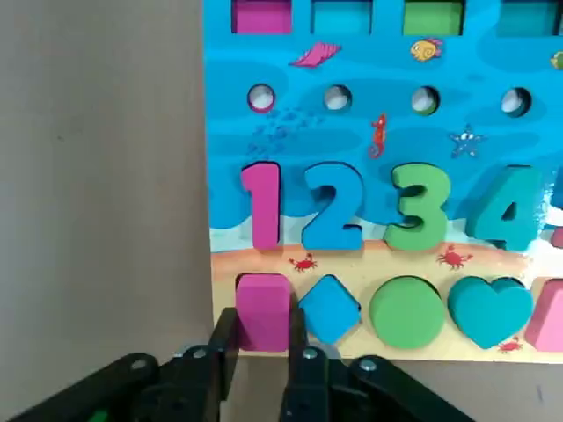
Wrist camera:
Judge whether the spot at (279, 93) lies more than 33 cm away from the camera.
No.
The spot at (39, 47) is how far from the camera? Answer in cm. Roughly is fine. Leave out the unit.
15
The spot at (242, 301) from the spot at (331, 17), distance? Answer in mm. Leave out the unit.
125
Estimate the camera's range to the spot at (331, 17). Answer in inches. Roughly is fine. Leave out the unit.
6
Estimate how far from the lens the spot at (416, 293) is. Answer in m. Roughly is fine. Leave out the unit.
0.16
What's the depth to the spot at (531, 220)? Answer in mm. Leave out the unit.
148
